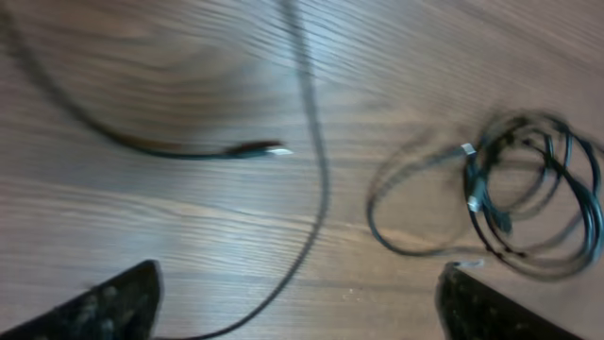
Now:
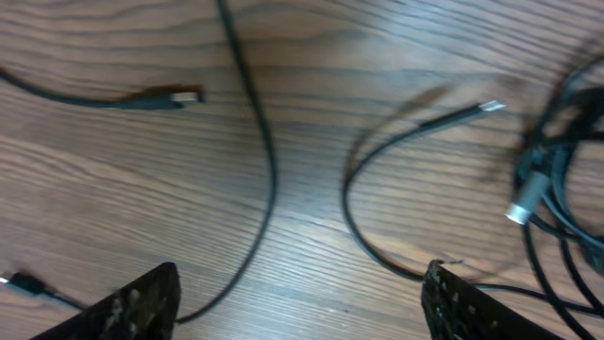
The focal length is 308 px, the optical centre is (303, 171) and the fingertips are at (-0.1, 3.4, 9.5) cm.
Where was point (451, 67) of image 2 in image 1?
[432, 120]
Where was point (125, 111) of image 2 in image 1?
[219, 161]
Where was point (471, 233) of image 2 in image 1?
[439, 220]
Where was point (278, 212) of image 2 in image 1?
[325, 222]
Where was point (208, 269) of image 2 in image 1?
[263, 277]
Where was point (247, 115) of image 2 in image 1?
[312, 157]
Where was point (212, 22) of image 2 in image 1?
[295, 95]
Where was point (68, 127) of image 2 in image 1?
[164, 177]
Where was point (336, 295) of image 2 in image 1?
[355, 278]
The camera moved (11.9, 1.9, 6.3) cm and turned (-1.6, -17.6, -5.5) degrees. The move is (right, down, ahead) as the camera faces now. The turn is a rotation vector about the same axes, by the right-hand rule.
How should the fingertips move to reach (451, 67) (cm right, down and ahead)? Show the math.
In image 1: (432, 120)
Lens distortion: small
Corrected for the turn = (432, 120) rotated by (1.6, 17.6, 5.5) degrees = (572, 120)
Disparity in x = 572 - 451 = 121 px
Pixels from centre = 572 - 303 = 269 px
Depth = (focal length * move right - pixels from centre * move ahead) / disparity = (308 * 11.9 - 269 * 6.3) / 121 = (3665.2 - 1694.7) / 121 = 1970.5 / 121 = 16.3 cm
Right of the camera = (x - centre x) * depth / focal length = (451 - 303) * 16.3 / 308 = 7.8 cm
Down from the camera = (y - centre y) * depth / focal length = (67 - 171) * 16.3 / 308 = -5.5 cm
From the fingertips = (right, down, depth) - fingertips = (7.8, -5.5, 16.3) - (-0.1, 3.4, 9.5) = (7.9, -8.9, 6.8) cm
Between the fingers? no
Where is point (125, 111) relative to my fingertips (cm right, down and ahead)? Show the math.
In image 1: (219, 161)
Lens distortion: small
Corrected for the turn = (219, 161) rotated by (1.6, 17.6, 5.5) degrees = (317, 150)
Disparity in x = 317 - 125 = 192 px
Pixels from centre = 317 - 303 = 14 px
Depth = (focal length * move right - pixels from centre * move ahead) / disparity = (308 * 11.9 - 14 * 6.3) / 192 = (3665.2 - 88.2) / 192 = 3577 / 192 = 18.6 cm
Right of the camera ~ -10.9 cm
Down from the camera ~ -3.6 cm
From the fingertips = (right, down, depth) - fingertips = (-10.9, -3.6, 18.6) - (-0.1, 3.4, 9.5) = (-10.8, -7.0, 9.1) cm
Between the fingers? no
